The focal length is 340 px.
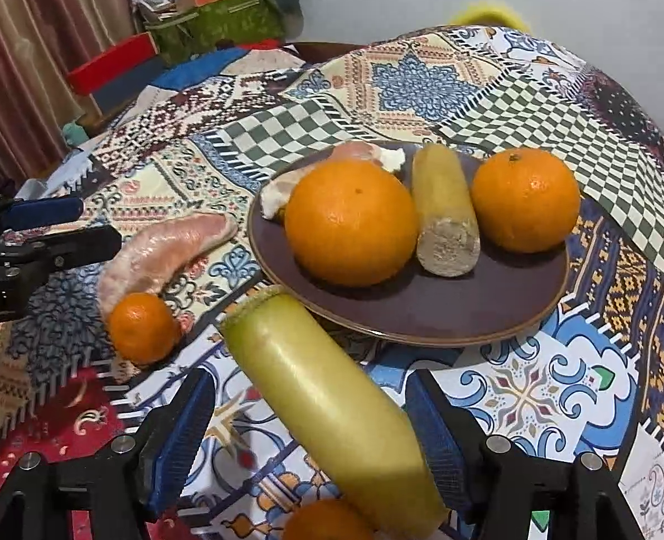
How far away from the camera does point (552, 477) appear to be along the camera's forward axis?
0.059 m

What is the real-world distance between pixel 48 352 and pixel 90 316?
1.55 inches

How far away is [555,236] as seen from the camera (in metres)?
0.158

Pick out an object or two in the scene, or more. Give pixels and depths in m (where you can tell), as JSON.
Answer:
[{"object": "striped curtain", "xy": [11, 22]}, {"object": "dark brown plate", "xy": [530, 305], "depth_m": 0.146}, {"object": "patterned patchwork cloth", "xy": [653, 312]}]

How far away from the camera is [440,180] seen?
0.611 feet

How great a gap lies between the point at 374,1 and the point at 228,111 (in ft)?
4.184

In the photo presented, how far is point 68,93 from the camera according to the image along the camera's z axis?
117.0cm

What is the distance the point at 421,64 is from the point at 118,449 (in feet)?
1.505

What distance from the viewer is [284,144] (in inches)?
11.00

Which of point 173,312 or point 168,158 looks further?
point 168,158

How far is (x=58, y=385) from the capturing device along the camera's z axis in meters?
0.145

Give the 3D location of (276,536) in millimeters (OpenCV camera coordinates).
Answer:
(-20, 105, 105)

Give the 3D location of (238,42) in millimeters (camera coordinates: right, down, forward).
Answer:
(-387, -1015, 1244)

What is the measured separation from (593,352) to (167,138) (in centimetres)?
37.9

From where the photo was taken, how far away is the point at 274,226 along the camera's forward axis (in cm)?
19.6

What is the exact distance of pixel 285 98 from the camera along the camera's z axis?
1.104 feet

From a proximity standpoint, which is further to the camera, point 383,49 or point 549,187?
point 383,49

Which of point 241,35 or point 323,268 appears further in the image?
point 241,35
